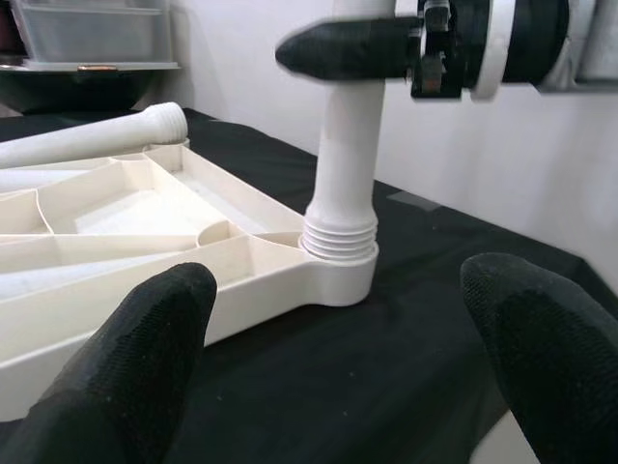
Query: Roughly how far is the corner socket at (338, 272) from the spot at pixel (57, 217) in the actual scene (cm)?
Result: Close to 28.5 centimetres.
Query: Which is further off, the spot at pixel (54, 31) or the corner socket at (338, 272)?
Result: My answer is the spot at pixel (54, 31).
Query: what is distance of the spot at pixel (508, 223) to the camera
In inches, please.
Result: Looks like 17.7 inches.
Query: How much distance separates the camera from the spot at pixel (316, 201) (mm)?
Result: Roughly 297 millimetres.
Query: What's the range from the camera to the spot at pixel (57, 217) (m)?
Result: The camera is 0.382 metres from the spot at pixel (57, 217).
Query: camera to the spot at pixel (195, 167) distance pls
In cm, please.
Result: Roughly 51.0 centimetres from the viewpoint.
